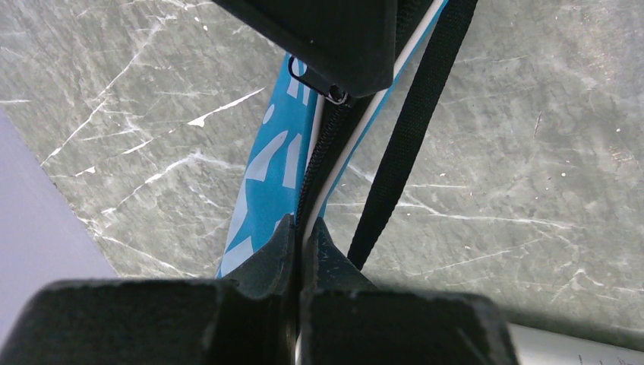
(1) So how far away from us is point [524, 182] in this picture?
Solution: The camera is 0.266 meters from point [524, 182].
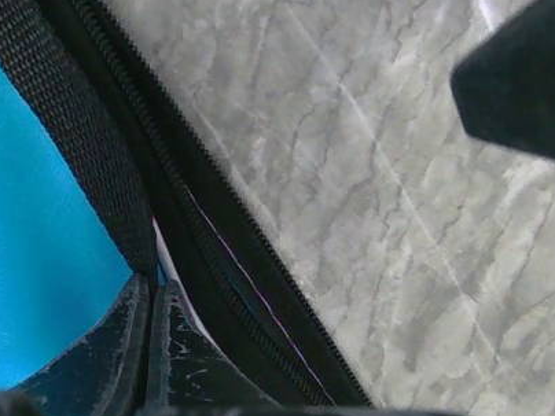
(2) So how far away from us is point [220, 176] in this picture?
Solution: The camera is 0.153 meters from point [220, 176].
